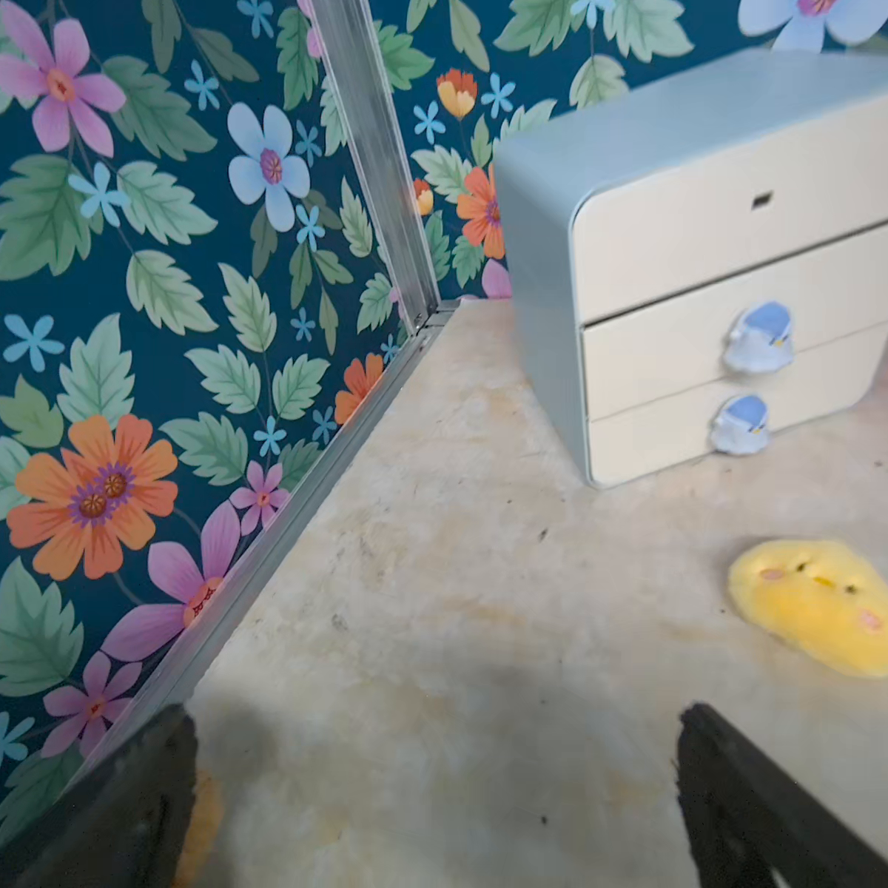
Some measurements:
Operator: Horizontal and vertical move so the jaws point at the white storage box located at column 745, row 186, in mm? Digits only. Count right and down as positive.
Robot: 127, -85
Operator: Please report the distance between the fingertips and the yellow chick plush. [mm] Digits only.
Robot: 188
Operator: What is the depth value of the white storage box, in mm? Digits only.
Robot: 213
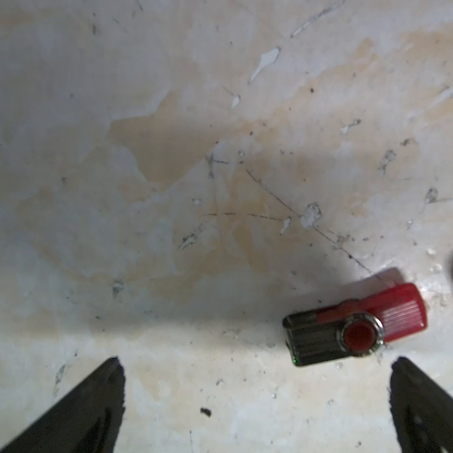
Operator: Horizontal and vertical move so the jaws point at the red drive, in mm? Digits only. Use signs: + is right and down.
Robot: 30, -3
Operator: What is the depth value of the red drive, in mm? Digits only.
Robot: 106
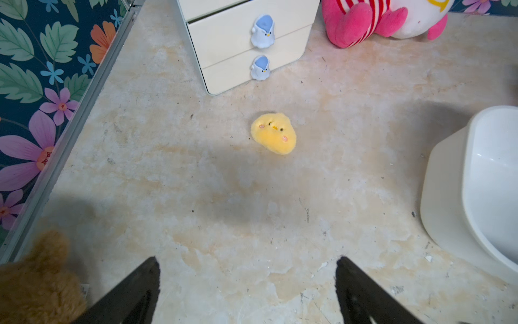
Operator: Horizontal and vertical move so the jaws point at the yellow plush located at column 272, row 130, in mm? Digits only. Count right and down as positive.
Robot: 25, -16
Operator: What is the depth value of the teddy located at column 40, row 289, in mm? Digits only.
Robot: 165
